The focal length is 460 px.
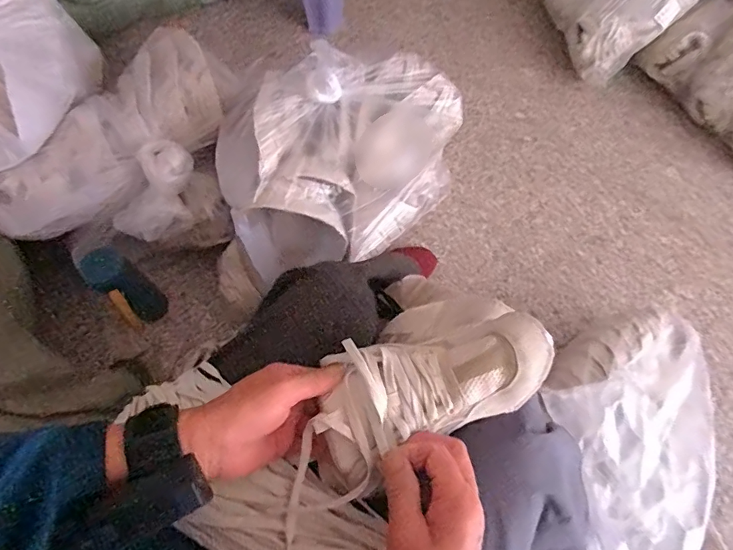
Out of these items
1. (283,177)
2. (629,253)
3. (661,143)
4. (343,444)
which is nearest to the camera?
(343,444)

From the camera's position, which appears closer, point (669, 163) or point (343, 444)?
point (343, 444)

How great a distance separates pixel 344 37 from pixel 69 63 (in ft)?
1.988

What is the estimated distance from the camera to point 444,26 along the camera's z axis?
1.142m

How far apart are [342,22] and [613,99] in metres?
0.666

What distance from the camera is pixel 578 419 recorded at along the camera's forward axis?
0.647 m

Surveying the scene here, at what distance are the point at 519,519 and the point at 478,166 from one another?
0.789m

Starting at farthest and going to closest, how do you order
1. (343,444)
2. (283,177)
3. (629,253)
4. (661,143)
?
(661,143) → (629,253) → (283,177) → (343,444)

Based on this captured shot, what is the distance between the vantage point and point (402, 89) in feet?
2.449

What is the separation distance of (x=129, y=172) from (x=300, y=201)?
0.998 ft

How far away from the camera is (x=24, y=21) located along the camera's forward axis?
0.686 meters

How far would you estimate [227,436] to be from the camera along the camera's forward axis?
1.091 ft

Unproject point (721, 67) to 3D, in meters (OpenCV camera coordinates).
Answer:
(0.747, -0.437, 0.990)

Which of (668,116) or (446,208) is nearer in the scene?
(446,208)

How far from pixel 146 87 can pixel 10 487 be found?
653 mm

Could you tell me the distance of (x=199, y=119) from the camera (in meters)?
0.757

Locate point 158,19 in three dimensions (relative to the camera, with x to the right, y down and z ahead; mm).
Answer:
(-492, -604, 1061)

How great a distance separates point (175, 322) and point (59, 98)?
42.6 centimetres

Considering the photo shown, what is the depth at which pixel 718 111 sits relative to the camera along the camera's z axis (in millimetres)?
1021

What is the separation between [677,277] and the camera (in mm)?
952

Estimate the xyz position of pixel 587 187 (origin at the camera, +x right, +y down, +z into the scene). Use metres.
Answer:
(0.482, -0.191, 1.019)

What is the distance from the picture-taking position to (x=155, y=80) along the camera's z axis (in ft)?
2.434

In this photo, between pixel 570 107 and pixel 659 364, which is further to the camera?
pixel 570 107
